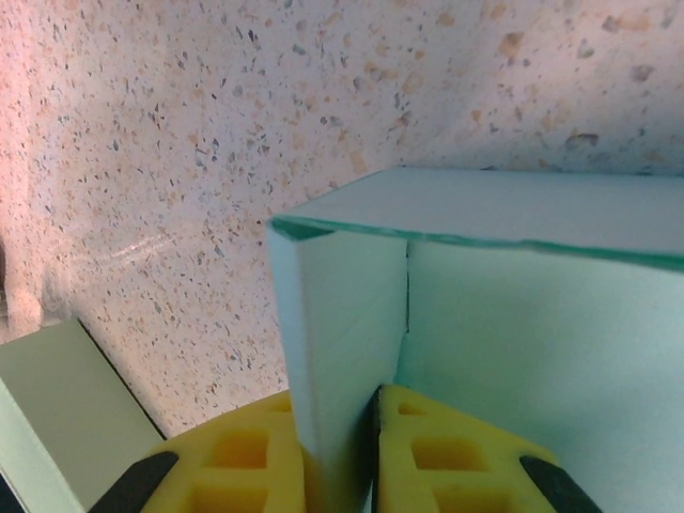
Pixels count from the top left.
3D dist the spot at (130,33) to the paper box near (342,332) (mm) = 114
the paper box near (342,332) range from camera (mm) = 64
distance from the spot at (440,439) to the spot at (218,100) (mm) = 96
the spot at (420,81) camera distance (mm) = 78
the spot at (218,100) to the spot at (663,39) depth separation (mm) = 52
